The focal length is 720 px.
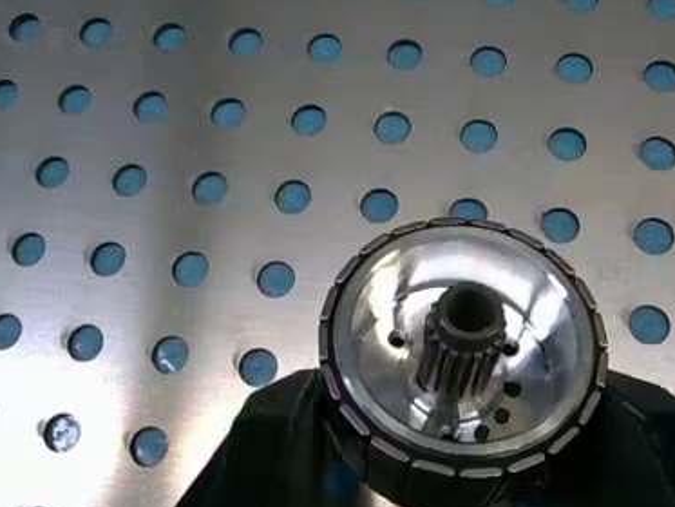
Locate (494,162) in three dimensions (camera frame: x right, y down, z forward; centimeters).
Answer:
(2.7, -1.5, 12.3)

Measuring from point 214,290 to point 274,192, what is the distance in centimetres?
2.0

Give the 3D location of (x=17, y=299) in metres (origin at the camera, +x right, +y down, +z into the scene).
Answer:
(-0.054, 0.008, 0.122)

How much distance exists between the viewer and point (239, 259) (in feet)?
0.396

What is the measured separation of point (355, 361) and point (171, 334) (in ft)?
0.137

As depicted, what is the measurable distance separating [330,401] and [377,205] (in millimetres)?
45

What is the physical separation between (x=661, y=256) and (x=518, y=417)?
4.8 cm

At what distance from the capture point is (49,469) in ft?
0.365

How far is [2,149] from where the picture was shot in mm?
134

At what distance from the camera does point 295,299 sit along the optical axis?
11.8 centimetres

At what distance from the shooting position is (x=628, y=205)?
0.117m

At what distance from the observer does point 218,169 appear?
0.418ft

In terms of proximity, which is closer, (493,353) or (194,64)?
(493,353)

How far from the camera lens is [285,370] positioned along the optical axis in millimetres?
113

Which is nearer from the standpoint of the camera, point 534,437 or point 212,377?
point 534,437

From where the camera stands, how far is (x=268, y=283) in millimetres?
120

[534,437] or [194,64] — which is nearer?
[534,437]
